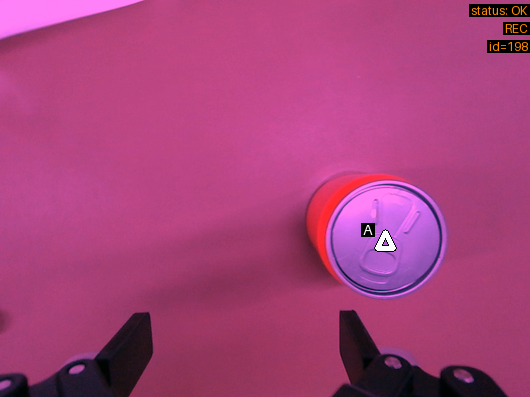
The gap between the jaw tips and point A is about thirty-three centimetres.
